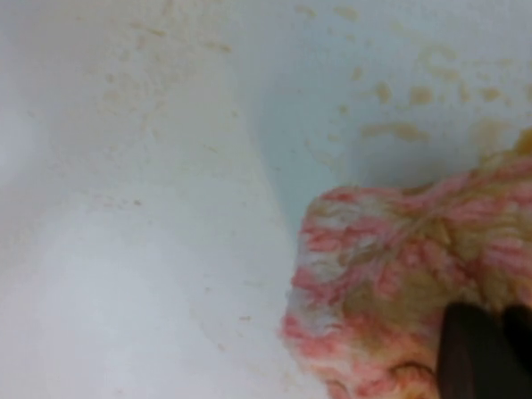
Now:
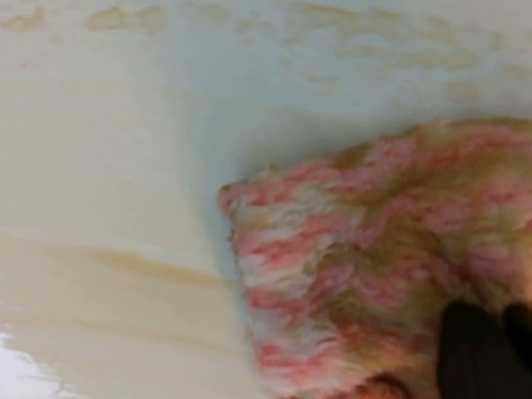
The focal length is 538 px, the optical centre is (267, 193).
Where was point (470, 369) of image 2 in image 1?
on the gripper
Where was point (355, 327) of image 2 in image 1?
moved
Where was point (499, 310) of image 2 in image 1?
on the gripper
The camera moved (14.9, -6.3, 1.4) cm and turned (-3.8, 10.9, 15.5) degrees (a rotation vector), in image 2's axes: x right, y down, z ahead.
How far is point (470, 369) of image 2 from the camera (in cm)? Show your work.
Match in image 1: it moves with the camera, so can't triangulate
Depth ≈ 8.6 cm
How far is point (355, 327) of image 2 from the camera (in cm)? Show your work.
Match in image 1: it moved, so can't triangulate
Depth ≈ 12.0 cm
